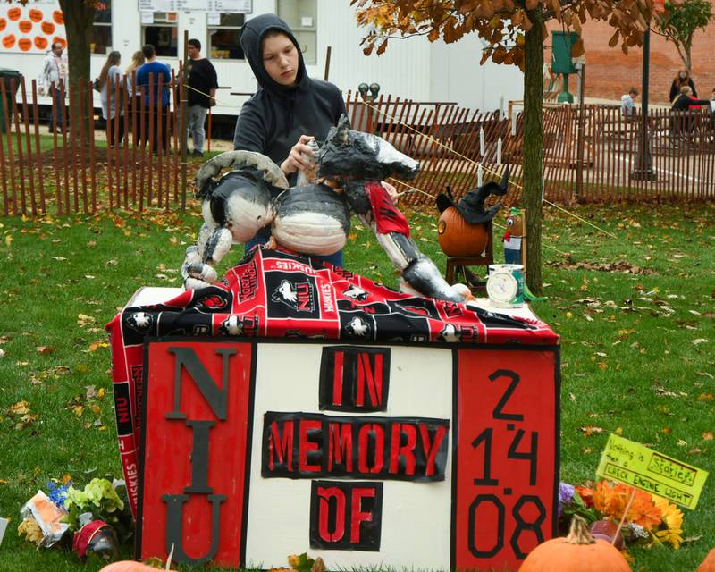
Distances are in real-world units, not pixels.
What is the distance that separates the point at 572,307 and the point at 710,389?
2.20m

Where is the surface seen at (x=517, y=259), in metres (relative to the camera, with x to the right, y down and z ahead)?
(1.34, -0.22, 8.70)

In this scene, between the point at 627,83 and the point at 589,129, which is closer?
the point at 589,129

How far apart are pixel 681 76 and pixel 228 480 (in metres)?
22.7

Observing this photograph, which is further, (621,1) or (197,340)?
(621,1)

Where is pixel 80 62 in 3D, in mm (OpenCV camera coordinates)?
(-4046, -3275, 15203)

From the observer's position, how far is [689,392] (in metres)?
6.14

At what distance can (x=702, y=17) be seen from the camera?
27.9 m

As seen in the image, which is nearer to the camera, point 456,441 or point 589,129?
point 456,441

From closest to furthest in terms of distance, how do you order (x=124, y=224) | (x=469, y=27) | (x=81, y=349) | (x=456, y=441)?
(x=456, y=441) → (x=81, y=349) → (x=469, y=27) → (x=124, y=224)

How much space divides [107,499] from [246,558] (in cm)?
63

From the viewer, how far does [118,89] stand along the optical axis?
11383 mm

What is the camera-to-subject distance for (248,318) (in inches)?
133

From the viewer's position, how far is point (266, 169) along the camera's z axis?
362cm

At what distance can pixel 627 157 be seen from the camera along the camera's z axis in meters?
17.6

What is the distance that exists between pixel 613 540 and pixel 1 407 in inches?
139

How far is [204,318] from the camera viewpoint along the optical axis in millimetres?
3371

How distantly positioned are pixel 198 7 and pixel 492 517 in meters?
17.7

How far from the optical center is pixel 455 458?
11.3ft

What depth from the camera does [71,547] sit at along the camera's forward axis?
375cm

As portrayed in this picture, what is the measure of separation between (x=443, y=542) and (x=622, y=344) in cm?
405

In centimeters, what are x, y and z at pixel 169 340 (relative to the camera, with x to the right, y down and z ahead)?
(-61, 18, 336)

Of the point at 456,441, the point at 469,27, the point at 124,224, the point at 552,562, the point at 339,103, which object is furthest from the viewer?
the point at 124,224
